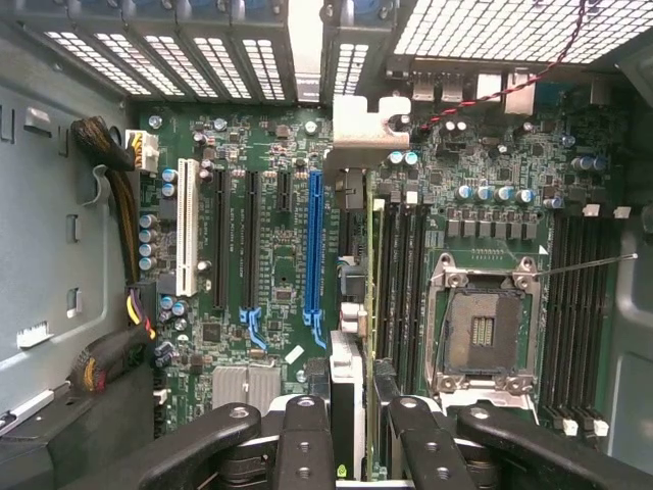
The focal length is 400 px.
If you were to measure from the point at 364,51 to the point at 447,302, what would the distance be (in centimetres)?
16.7

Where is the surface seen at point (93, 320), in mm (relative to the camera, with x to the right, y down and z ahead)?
(-133, 40, 228)

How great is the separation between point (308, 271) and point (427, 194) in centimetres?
8.8

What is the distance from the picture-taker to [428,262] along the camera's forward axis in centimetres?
26.8

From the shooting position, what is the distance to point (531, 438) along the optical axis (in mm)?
89

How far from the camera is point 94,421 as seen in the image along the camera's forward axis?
185mm

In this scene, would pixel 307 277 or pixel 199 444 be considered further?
pixel 307 277

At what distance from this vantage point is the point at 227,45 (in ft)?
0.56

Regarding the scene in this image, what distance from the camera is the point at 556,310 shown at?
269mm

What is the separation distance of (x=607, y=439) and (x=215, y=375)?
0.891 ft

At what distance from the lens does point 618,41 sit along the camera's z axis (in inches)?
7.79

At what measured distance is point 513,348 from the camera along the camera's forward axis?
27.1 centimetres

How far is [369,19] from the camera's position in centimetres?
15.2

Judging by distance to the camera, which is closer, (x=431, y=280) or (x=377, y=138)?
(x=377, y=138)

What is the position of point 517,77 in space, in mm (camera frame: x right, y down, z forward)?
(112, -101, 232)

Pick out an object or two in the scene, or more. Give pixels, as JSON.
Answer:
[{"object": "gpu", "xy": [360, 307]}]

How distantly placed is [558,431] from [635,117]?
0.21 metres

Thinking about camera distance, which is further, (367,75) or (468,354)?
(468,354)
